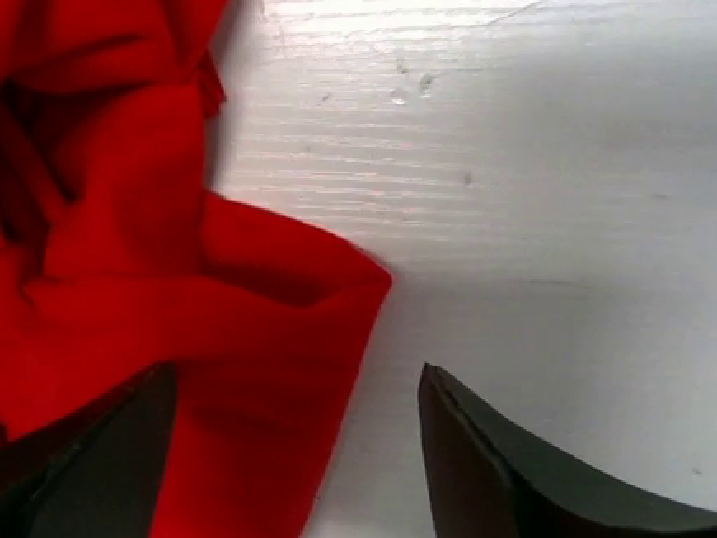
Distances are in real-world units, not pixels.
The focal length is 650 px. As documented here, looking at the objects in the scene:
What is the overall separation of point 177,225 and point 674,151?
11.1cm

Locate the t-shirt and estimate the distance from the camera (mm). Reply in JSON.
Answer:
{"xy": [10, 203], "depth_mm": 155}

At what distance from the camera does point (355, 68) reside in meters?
0.148

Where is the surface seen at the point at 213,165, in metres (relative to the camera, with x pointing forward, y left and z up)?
(0.162, 0.037, 0.026)

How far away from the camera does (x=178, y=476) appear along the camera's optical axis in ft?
0.538

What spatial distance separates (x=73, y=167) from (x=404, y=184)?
0.079m

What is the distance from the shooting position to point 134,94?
145 mm

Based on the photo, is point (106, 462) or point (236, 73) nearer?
point (106, 462)

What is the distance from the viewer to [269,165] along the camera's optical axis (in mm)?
159

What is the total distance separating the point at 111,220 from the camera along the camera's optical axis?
14.4 cm

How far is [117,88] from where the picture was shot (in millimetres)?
146

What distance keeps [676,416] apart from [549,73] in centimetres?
8.8

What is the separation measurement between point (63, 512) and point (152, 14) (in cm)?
9.5

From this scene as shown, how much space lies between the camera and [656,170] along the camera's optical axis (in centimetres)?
14.2

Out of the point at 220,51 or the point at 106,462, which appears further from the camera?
the point at 220,51

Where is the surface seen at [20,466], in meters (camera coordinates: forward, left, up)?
(0.082, 0.045, -0.026)

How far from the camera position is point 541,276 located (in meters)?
0.155
